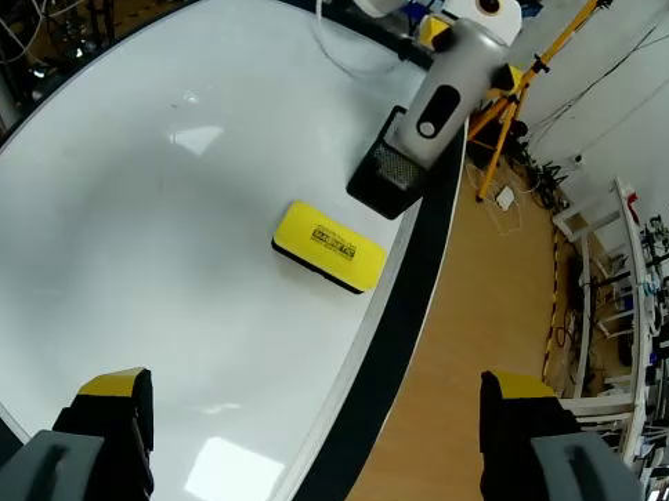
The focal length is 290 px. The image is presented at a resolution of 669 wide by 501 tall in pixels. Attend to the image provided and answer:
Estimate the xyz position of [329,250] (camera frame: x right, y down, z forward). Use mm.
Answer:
(-5, 0, 279)

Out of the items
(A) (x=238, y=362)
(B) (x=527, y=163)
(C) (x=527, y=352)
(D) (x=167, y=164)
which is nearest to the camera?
(A) (x=238, y=362)

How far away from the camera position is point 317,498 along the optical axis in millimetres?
212

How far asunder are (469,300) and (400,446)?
0.787 m

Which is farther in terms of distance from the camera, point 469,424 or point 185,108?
point 469,424

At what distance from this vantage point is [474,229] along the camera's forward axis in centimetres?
155.0

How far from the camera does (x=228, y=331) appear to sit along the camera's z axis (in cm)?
24.6

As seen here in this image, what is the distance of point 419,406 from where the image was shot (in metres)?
1.095

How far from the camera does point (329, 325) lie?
279 mm

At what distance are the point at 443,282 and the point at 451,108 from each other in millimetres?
1260

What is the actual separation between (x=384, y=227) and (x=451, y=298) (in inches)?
45.15

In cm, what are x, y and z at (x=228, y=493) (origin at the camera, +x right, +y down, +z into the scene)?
(-9.4, 22.7, 18.7)

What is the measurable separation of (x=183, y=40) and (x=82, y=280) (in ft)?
1.396

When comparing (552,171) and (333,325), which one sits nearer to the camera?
(333,325)

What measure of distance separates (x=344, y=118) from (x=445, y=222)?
20.6 cm

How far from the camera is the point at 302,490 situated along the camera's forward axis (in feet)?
0.694

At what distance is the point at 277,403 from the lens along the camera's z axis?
0.237 metres

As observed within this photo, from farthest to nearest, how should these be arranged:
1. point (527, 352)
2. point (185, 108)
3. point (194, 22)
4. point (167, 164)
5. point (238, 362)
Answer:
point (527, 352) → point (194, 22) → point (185, 108) → point (167, 164) → point (238, 362)

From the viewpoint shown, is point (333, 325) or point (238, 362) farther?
point (333, 325)

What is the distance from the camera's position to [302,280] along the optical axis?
286 millimetres

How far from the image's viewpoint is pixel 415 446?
1021 millimetres

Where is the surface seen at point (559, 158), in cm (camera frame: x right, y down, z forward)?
(204.2, -82.2, 195.3)

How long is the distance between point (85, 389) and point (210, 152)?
0.299 metres
